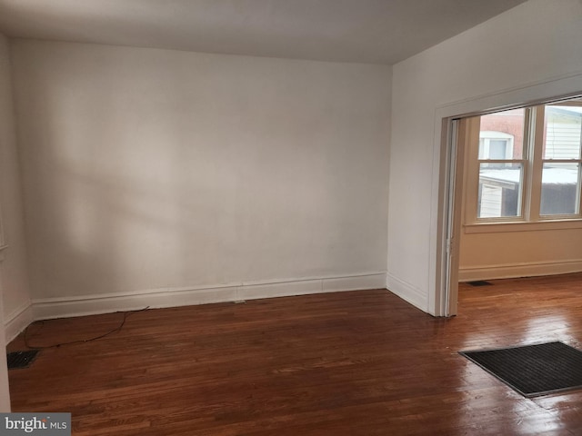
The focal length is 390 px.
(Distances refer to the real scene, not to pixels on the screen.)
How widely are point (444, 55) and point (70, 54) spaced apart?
3539mm

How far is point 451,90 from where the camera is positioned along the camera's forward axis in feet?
11.8

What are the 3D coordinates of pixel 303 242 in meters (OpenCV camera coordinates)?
(0.14, 0.28, 4.58)

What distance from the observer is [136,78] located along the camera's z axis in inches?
155

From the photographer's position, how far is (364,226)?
4.76 metres

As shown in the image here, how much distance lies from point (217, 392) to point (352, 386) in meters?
0.91

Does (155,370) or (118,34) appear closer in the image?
(155,370)

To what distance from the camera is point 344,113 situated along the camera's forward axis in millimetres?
4531

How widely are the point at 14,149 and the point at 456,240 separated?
432 centimetres

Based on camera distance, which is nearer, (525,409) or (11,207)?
(525,409)

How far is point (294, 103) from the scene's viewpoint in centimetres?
438

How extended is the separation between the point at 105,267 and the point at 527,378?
3.85 metres

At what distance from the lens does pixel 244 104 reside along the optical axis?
167 inches

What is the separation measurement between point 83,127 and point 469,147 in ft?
14.7

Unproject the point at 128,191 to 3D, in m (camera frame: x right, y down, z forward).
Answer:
(-1.66, -0.27, 4.02)

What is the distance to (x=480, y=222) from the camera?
5.25 metres

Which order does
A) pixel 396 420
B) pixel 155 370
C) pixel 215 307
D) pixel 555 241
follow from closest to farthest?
pixel 396 420
pixel 155 370
pixel 215 307
pixel 555 241

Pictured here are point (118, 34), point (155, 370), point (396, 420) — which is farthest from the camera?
point (118, 34)

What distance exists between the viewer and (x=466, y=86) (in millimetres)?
3408

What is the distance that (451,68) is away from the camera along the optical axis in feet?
11.8

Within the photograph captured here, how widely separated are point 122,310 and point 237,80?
2.71 m

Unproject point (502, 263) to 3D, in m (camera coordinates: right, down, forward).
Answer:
(2.86, 0.62, 5.33)

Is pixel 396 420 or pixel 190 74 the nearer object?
pixel 396 420
